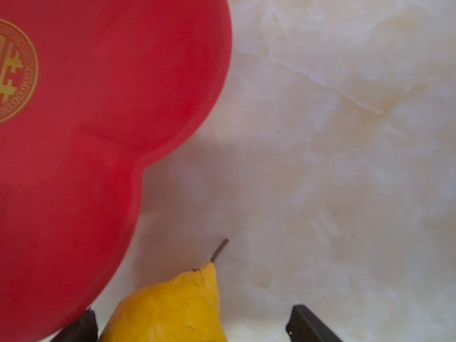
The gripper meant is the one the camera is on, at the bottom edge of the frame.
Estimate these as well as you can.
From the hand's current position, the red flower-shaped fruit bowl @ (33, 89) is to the left.
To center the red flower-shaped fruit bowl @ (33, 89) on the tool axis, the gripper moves 9 cm left and 7 cm up.
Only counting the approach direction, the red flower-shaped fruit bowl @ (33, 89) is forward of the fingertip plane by 8 cm.
